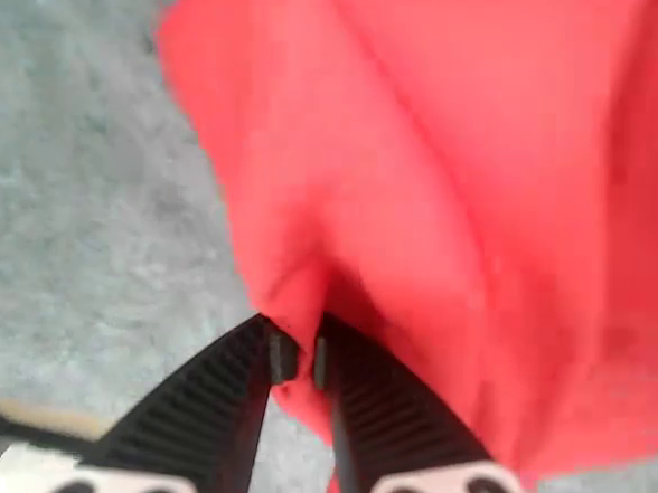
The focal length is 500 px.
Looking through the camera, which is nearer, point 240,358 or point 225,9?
point 225,9

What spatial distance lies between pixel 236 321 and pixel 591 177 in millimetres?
93

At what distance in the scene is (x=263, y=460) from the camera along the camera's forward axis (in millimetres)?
186

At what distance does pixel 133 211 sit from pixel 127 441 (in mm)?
54

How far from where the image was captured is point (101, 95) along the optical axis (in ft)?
0.327

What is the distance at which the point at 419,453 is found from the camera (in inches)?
3.31

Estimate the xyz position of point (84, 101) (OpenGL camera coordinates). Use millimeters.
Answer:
(-49, 29, -101)

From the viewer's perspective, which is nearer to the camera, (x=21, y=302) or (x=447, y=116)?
(x=447, y=116)

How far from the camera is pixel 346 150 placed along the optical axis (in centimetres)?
9.8

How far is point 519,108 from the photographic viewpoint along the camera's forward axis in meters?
0.087

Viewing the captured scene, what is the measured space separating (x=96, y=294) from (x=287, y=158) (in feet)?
0.246

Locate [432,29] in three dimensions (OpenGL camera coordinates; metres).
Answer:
(0.017, 0.036, -0.084)

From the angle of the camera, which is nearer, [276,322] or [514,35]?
[514,35]

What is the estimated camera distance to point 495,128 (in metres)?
0.090

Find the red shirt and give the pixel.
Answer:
(435, 160)

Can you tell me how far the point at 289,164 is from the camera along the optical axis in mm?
102

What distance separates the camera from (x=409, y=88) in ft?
0.301

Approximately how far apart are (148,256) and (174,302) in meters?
0.017
